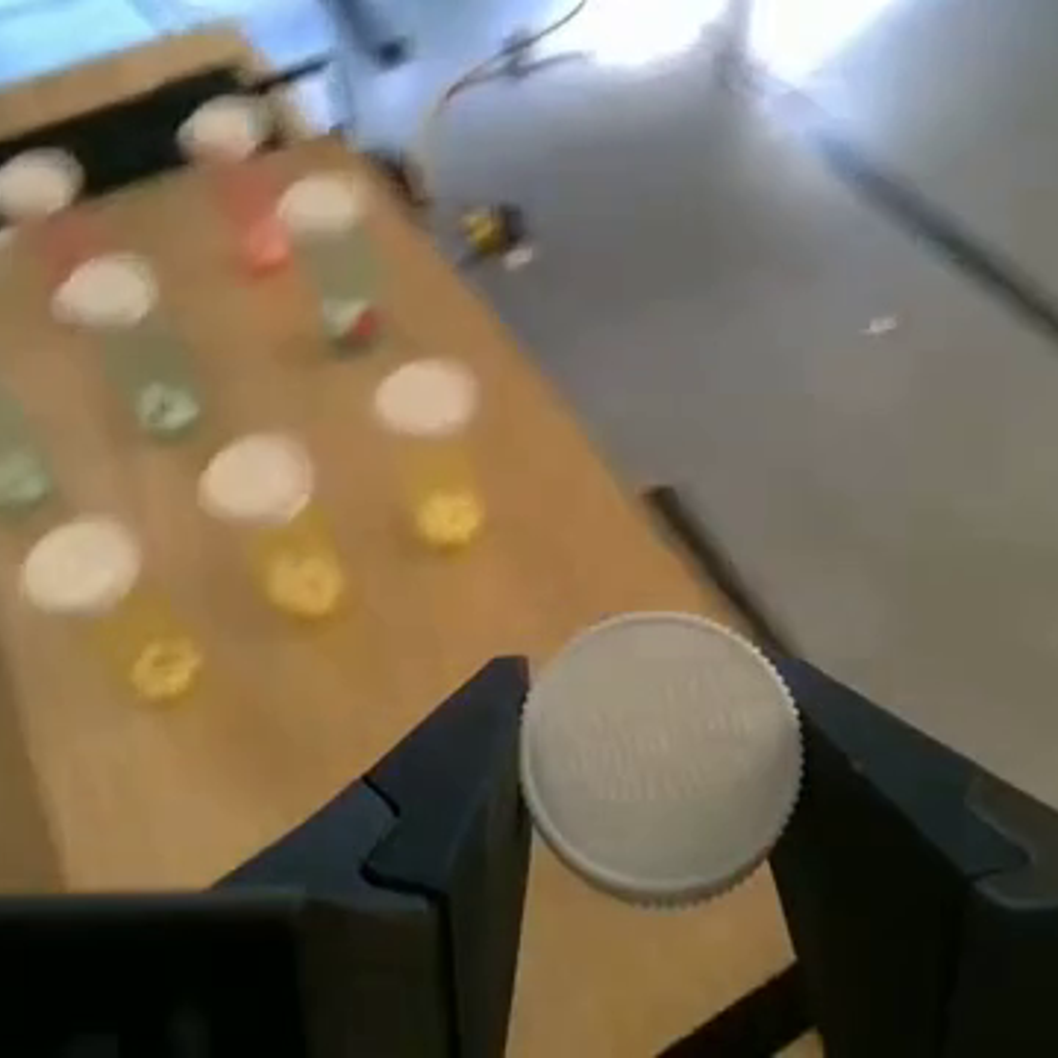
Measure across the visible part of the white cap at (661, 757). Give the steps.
Real size: about 2.5 cm
Edges: (661, 615), (661, 903)
Apparent size = 903 - 615 = 288 px
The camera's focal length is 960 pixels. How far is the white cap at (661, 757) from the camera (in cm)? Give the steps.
Distance from the camera = focal length * real size / apparent size = 960 * 2.5 / 288 = 8.3 cm
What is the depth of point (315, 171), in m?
0.425
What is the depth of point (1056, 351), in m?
1.733
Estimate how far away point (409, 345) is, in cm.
36.3
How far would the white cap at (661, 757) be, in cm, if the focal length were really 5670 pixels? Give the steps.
Distance from the camera = focal length * real size / apparent size = 5670 * 2.5 / 288 = 49.2 cm
